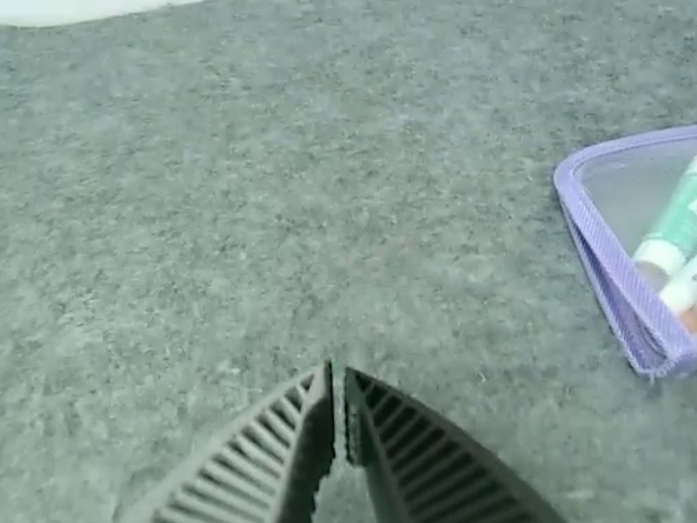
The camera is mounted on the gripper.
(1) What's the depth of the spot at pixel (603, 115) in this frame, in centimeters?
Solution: It's about 32.5 centimeters away.
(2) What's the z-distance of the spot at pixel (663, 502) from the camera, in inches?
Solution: Roughly 7.7 inches.
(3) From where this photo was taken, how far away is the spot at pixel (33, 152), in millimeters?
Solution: I'd estimate 335 millimeters.
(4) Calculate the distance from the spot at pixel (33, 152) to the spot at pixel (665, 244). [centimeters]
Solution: Just about 30.6 centimeters.
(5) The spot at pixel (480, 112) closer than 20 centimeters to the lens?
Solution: no
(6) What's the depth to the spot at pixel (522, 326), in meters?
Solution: Roughly 0.243 meters.
